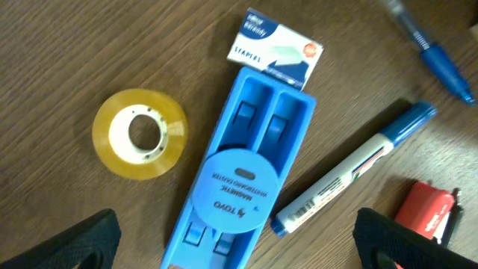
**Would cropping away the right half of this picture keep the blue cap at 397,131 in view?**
No

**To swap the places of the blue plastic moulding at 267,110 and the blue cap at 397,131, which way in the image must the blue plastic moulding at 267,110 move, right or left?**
Right

